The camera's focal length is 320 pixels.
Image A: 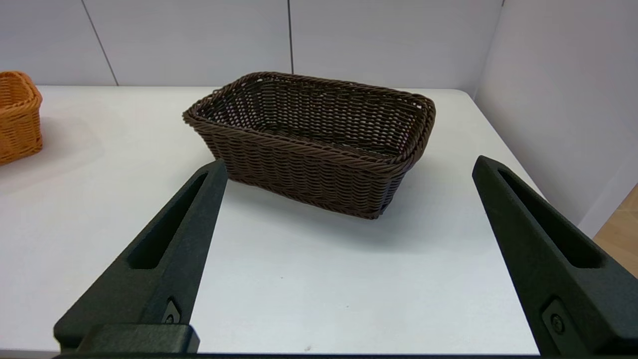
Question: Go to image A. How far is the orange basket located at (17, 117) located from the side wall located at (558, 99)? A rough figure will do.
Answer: 749 mm

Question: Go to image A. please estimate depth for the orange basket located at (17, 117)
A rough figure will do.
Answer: 458 mm

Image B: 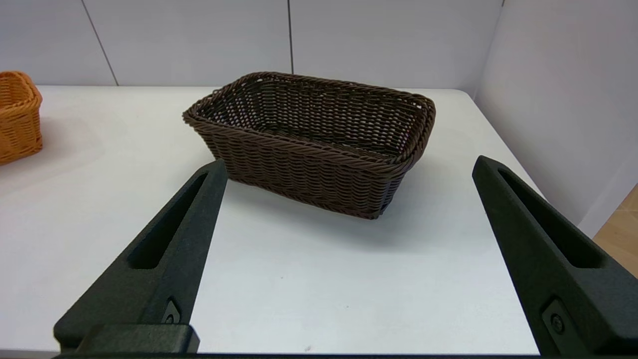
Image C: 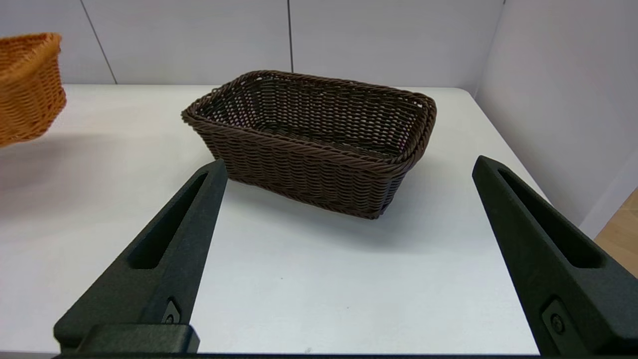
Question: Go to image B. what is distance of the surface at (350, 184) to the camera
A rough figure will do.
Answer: 343 mm

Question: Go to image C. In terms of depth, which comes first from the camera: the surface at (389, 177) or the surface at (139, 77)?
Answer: the surface at (389, 177)

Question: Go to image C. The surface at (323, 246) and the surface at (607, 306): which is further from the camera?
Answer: the surface at (323, 246)

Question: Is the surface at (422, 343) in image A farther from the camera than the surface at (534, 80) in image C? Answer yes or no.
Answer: no

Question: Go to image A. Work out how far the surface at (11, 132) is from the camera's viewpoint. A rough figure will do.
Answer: 465 mm

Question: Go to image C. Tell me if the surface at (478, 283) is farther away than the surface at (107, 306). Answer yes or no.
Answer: yes

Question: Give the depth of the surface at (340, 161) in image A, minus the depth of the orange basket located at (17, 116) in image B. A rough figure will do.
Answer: -141 mm

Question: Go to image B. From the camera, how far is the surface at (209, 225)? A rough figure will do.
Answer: 106 mm

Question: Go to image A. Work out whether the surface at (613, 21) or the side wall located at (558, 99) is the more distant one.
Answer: the side wall located at (558, 99)

